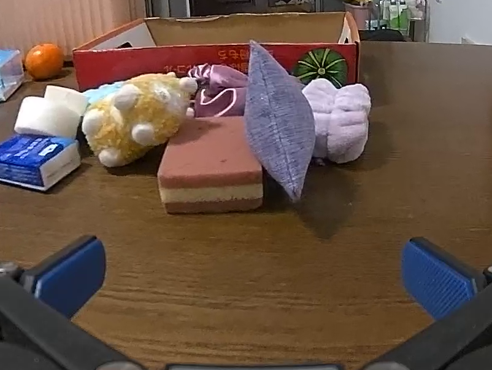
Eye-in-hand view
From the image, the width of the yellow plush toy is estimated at 52 millimetres.
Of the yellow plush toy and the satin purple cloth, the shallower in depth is the yellow plush toy.
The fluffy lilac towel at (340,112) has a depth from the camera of 358 millimetres.
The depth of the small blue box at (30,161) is 339 millimetres.
